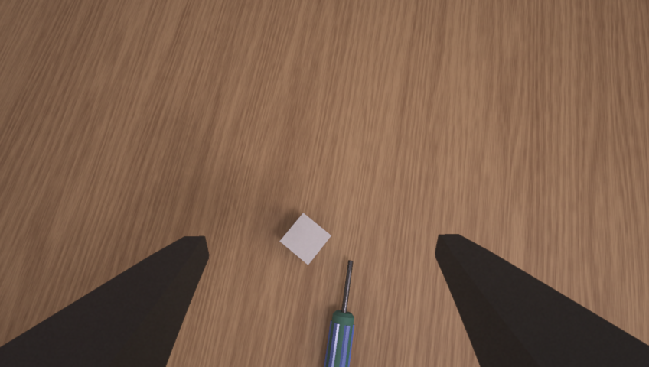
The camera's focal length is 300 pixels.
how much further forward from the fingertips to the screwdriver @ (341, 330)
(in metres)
0.12 m
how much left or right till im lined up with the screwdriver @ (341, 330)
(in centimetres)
2 cm right
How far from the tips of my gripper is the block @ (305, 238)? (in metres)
0.21 m
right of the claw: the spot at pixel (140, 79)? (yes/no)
no
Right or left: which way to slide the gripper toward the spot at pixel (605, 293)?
right
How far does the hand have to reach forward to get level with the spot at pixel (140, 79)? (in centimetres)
32 cm
